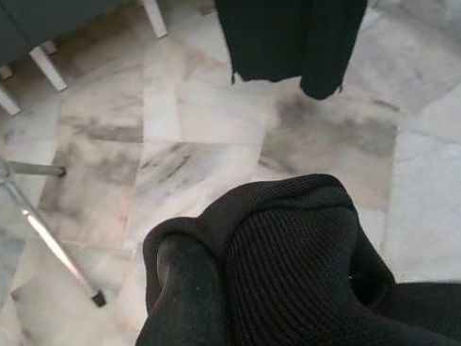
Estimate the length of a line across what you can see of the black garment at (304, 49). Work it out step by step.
Physical size ≈ 24.8 cm
Edge pixels: (229, 49), (352, 49)
Size in pixels = 352 - 229 = 123 px
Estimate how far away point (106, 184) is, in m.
1.022
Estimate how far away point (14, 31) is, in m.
0.984
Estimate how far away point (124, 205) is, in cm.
97.2
